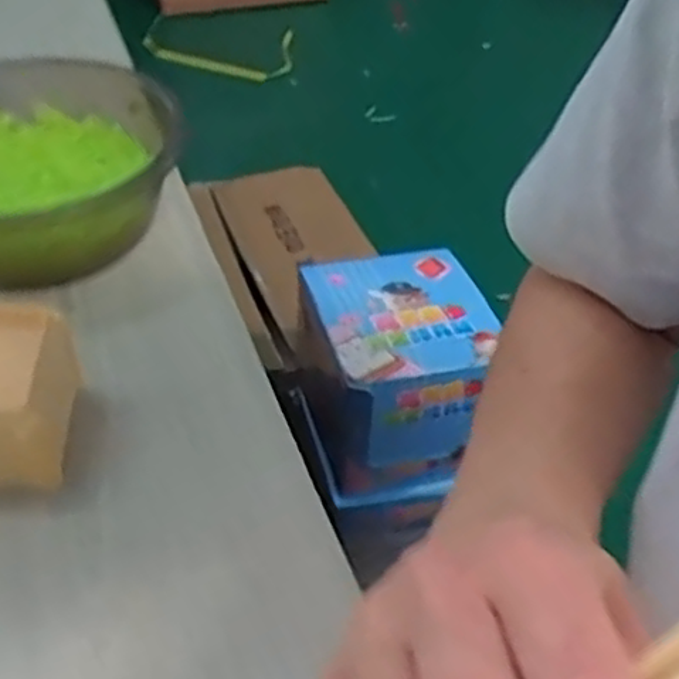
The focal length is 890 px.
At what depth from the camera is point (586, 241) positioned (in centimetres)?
35.4

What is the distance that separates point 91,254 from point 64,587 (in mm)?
250

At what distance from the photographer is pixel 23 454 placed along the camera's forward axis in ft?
1.429

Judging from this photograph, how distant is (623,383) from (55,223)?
0.348 meters

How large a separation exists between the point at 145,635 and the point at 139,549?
0.051m

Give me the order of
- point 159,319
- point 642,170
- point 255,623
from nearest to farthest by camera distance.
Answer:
point 642,170
point 255,623
point 159,319

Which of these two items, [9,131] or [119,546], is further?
[9,131]

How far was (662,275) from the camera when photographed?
33.9 cm

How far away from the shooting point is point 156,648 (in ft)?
1.285

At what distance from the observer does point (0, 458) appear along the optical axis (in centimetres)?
43.4

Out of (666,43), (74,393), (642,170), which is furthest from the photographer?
(74,393)

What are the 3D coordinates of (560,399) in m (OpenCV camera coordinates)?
(0.082, 0.023, 0.335)

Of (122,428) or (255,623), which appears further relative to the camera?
(122,428)

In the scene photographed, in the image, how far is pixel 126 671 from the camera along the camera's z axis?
1.255 ft

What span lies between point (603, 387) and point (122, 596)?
23.9cm

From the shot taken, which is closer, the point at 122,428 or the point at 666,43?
the point at 666,43

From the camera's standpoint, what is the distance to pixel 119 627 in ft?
1.308

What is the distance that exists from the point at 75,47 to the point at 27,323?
4.260 ft

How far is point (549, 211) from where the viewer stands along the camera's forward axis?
1.193ft

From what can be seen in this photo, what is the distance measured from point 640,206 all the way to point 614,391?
71mm

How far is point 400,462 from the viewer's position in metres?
0.760

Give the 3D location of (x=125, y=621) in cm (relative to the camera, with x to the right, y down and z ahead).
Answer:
(-10.1, 13.2, 40.1)

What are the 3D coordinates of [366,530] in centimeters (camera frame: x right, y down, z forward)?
(2.4, 17.4, 79.3)
